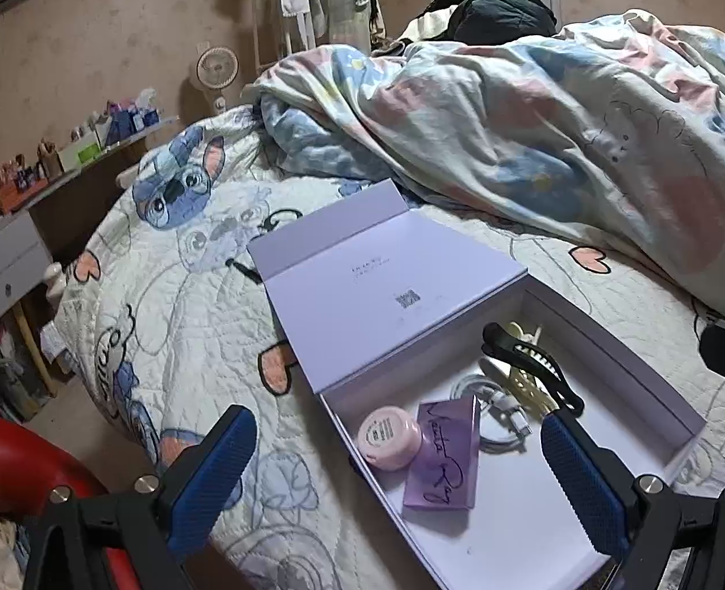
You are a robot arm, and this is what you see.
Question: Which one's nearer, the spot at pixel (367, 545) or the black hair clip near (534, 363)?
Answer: It's the spot at pixel (367, 545).

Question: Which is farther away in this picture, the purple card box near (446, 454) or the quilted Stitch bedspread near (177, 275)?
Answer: The quilted Stitch bedspread is more distant.

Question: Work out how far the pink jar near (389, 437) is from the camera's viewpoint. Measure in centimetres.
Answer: Roughly 25.1 centimetres from the viewpoint.

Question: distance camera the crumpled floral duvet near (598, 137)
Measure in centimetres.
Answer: About 36.3 centimetres from the camera.

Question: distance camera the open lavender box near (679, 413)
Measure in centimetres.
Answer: The open lavender box near (679, 413) sits about 18.2 centimetres away.

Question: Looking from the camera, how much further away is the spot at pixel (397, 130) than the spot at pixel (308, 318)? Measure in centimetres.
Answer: Roughly 20.8 centimetres farther from the camera.

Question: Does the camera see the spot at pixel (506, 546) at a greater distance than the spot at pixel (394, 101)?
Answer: no

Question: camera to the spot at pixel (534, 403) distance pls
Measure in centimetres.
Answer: 26.4 centimetres.

